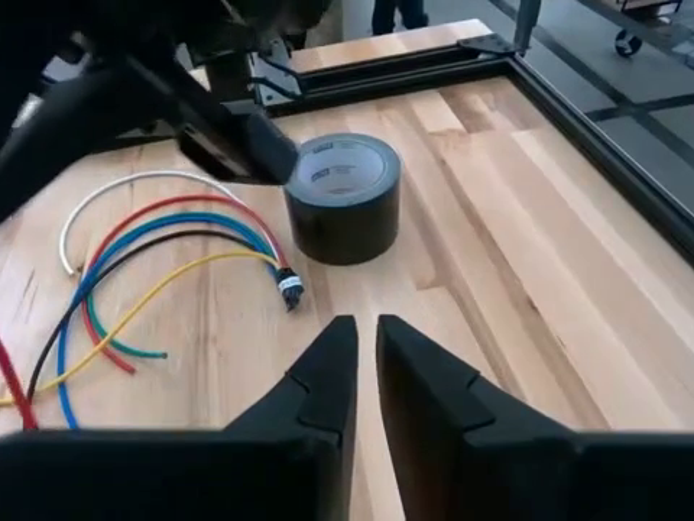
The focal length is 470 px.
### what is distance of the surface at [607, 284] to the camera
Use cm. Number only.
40.0

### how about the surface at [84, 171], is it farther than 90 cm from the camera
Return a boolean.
False

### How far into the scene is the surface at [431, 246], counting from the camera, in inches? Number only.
17.4

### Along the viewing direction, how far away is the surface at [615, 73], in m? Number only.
2.108

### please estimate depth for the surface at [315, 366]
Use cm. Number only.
7.6

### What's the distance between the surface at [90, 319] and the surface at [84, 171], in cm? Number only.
24.6

